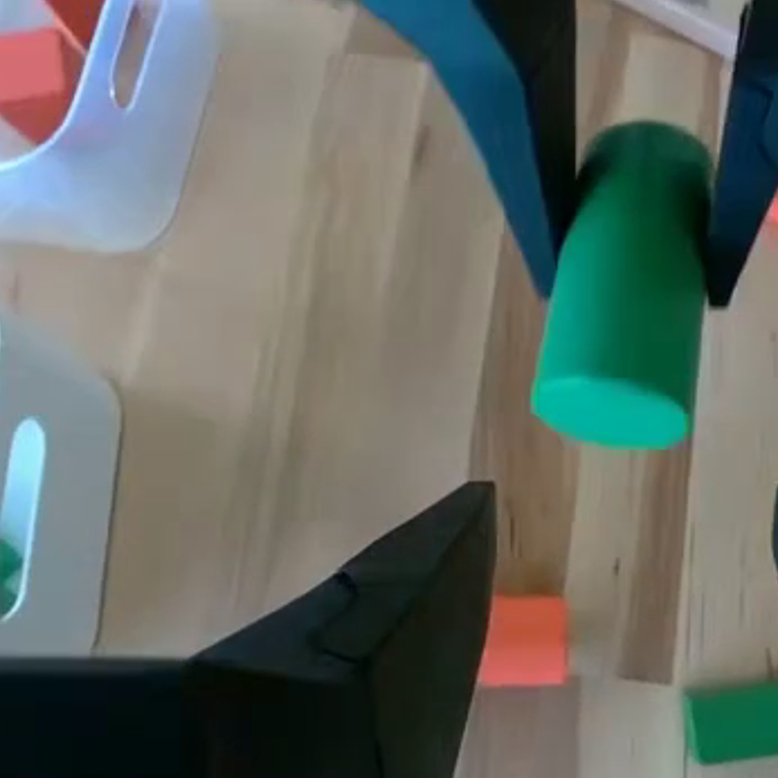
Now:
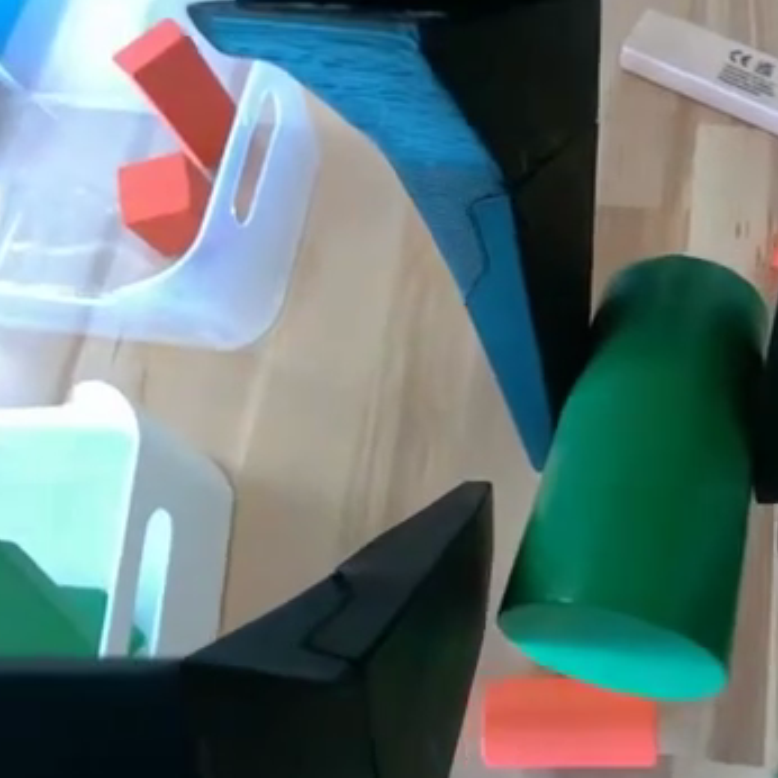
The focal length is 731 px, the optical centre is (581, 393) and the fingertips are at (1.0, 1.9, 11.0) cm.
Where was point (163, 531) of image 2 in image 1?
[33, 444]
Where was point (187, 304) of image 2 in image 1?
[63, 197]
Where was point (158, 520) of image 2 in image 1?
[27, 431]
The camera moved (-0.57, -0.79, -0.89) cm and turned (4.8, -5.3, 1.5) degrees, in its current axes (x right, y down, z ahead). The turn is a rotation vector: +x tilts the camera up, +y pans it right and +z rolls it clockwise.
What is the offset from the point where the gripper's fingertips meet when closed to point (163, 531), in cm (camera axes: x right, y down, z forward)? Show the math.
In image 1: (33, 444)
Lens distortion: small
Corrected for the turn = (33, 444) rotated by (-4.8, 5.3, -1.5) degrees = (130, 514)
Shift in x = 130 - 163 = -33 px
Pixels from centre = 130 - 581 = -451 px
Depth = (focal length · move right - pixels from centre · move ahead) / shift = (731 · (-0.57) - (-451) · (-0.89)) / (-33) = (-416.67 - 401.39) / (-33) = -818.06 / (-33) = 24.8 cm
Right of the camera ≈ -14.3 cm
Down from the camera ≈ 4.8 cm
Offset = (right, down, depth) - fingertips = (-14.3, 4.8, 24.8) - (1.0, 1.9, 11.0) = (-15.3, 2.9, 13.8) cm
Is that point where the fingertips would close? no
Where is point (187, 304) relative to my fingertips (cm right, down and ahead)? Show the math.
In image 1: (63, 197)
Lens distortion: small, but there's too little parallax to triangulate reliably
Depth by eye ≈ 27.9 cm
Right of the camera ≈ -15.2 cm
Down from the camera ≈ -3.4 cm
Offset = (right, down, depth) - fingertips = (-15.2, -3.4, 27.9) - (1.0, 1.9, 11.0) = (-16.2, -5.3, 16.9) cm
Is that point where the fingertips would close? no
